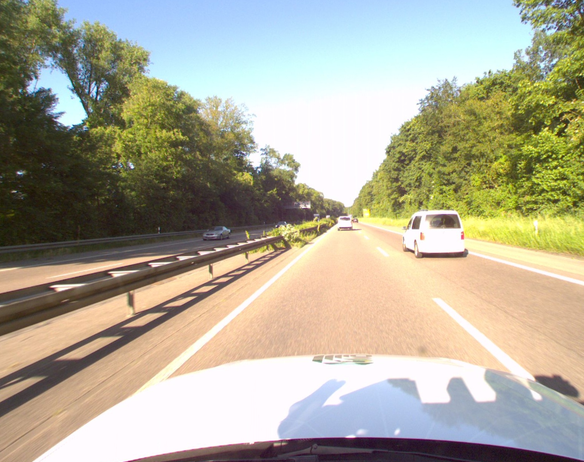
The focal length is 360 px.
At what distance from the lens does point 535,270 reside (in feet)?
30.1

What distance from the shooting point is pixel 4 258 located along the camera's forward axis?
1987cm

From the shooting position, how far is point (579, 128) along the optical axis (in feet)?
60.5

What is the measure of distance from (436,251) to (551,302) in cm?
588

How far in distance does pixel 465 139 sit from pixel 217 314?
37.4 m

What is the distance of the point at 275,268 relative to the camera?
11388mm

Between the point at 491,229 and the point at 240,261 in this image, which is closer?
the point at 240,261

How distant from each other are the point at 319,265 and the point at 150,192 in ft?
98.3

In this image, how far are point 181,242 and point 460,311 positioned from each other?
29001 millimetres

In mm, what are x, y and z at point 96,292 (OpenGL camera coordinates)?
(-2793, -871, -5753)

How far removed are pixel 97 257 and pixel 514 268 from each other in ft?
65.9

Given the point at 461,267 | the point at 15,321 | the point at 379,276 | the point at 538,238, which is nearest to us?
the point at 15,321

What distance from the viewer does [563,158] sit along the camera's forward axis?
18.8m

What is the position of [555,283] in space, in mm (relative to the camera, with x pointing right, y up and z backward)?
(5792, -1142, -7317)

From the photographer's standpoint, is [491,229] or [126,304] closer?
[126,304]

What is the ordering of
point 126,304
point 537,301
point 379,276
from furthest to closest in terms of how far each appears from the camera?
point 379,276
point 126,304
point 537,301

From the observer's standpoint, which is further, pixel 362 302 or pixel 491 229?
pixel 491 229

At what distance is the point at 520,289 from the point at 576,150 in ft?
55.3

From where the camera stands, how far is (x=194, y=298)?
791 centimetres

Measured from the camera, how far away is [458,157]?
37.8 metres

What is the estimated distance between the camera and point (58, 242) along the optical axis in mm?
23251

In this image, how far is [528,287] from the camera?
7132mm

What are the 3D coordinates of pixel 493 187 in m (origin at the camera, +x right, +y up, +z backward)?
(19.85, 4.17, -33.20)
